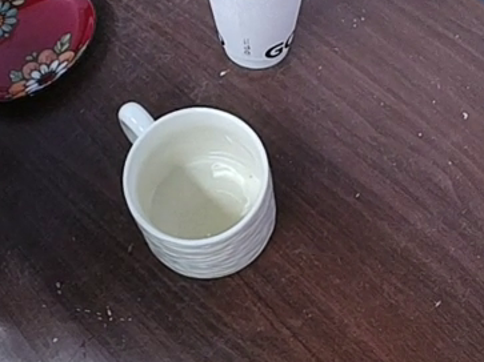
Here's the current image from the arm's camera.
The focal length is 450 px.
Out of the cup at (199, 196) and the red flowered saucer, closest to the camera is the cup.
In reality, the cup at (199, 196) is 89 millimetres wide.
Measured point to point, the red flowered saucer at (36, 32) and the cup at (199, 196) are 262 millimetres apart.
